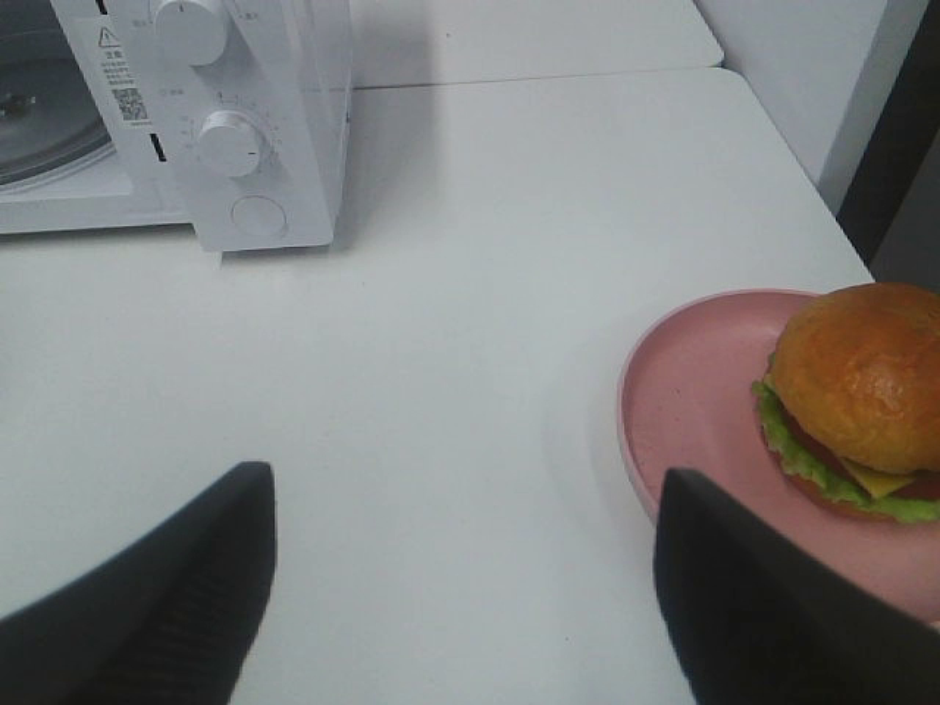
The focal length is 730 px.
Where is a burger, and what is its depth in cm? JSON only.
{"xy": [855, 401], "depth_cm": 33.8}
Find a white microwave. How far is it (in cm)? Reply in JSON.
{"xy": [266, 132], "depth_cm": 44.8}
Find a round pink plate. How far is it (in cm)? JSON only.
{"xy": [691, 398], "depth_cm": 42.4}
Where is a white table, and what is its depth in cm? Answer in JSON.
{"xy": [470, 338], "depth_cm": 46.6}
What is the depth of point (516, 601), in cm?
35.4
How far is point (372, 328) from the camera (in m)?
0.48
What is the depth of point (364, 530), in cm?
38.2
